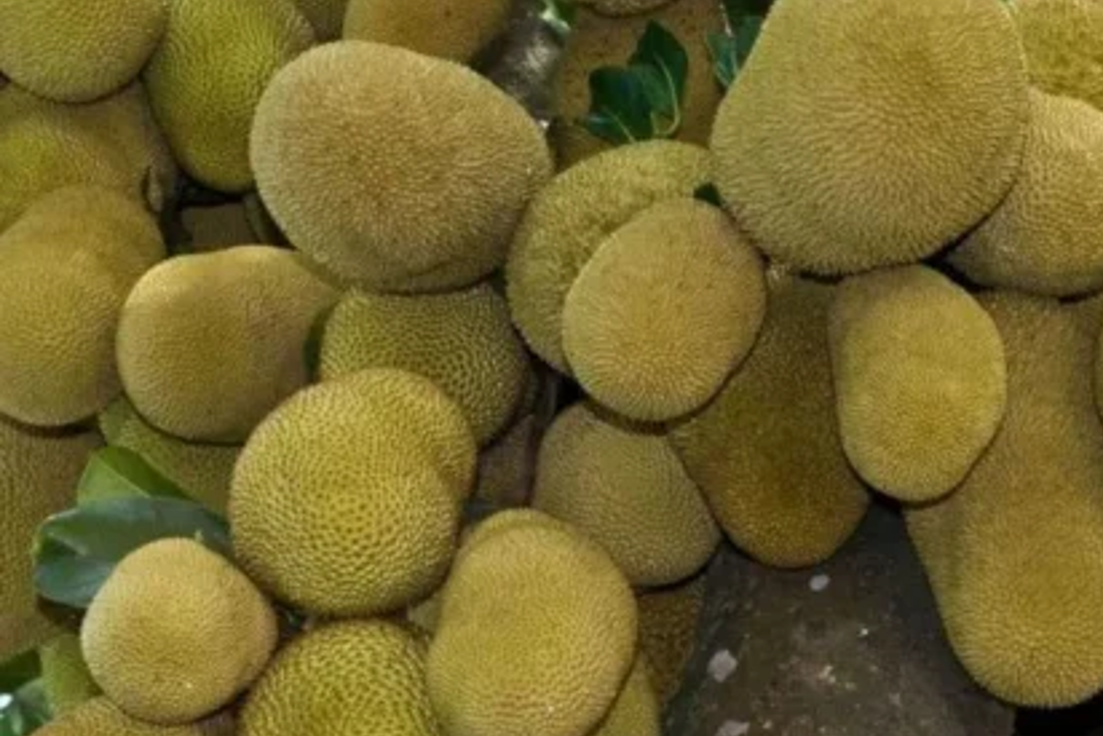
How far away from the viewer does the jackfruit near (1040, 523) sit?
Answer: ~2.99 m
